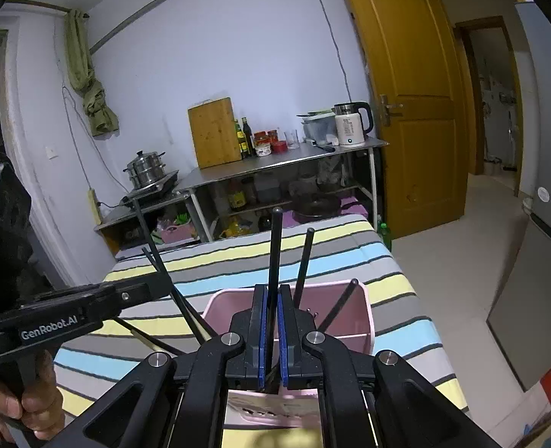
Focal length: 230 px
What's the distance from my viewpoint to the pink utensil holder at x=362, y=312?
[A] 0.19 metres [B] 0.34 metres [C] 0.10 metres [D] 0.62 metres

A

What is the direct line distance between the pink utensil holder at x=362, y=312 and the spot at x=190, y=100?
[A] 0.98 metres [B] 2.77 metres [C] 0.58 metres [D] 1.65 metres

D

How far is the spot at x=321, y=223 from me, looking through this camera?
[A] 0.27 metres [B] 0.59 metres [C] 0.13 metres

B

